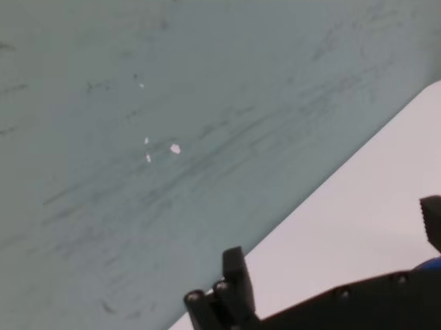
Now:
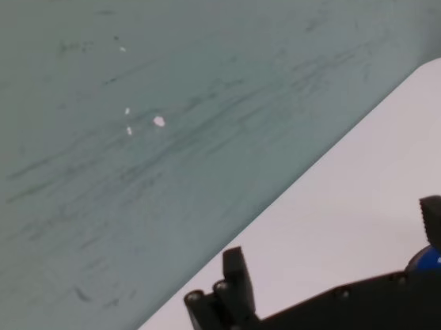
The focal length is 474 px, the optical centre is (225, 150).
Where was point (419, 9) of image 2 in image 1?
[424, 32]
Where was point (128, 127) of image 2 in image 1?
[147, 155]
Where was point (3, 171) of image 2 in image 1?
[38, 197]
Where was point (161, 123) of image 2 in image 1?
[178, 151]
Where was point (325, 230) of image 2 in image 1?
[330, 247]
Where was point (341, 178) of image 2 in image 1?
[347, 197]
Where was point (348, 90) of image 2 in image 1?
[355, 113]
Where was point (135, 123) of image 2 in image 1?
[154, 151]
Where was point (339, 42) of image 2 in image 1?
[344, 68]
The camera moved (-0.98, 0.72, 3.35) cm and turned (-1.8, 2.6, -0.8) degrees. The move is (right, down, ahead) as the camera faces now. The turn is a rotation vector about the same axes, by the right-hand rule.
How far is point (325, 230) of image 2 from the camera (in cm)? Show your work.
Match in image 1: (330, 247)
Lens distortion: small
Without the rotation = (330, 247) rotated by (1.8, -2.6, 0.8) degrees = (306, 232)
Parallax in x = 306 - 325 = -19 px
Pixels from centre = 306 - 225 = 81 px
Depth = (focal length * move right - pixels from centre * move ahead) / parallax = (474 * (-0.98) - 81 * 3.35) / (-19) = (-464.52 - 271.35) / (-19) = -735.87 / (-19) = 38.7 cm
